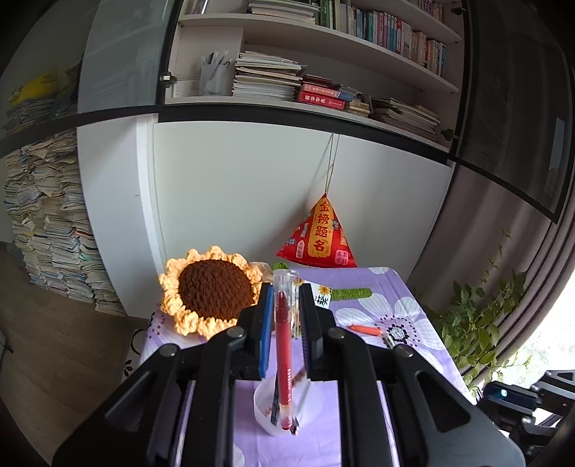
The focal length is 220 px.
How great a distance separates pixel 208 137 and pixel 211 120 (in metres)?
0.048

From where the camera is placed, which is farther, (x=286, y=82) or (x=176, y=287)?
(x=286, y=82)

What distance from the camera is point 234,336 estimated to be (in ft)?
0.246

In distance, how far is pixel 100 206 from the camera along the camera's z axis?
47.6 cm

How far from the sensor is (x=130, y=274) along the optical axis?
0.620 m

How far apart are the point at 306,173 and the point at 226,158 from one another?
0.229 m

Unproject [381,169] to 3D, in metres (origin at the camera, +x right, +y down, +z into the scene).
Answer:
(0.299, -0.209, 0.645)

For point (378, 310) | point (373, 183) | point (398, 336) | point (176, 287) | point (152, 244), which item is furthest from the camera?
point (373, 183)

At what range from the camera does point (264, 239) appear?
70.8cm

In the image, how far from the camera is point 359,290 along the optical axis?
0.460 meters

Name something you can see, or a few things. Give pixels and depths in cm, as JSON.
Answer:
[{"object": "red pen", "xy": [283, 359], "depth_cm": 10.7}]

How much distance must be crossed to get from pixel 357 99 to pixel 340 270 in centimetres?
60.0

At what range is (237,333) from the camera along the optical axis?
0.077m

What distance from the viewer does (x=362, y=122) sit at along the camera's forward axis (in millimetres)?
569

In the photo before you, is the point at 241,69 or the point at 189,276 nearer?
the point at 189,276

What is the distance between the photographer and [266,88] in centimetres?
52.1

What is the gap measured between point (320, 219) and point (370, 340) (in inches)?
13.42

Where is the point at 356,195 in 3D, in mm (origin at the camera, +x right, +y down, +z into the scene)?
(217, -127, 680)
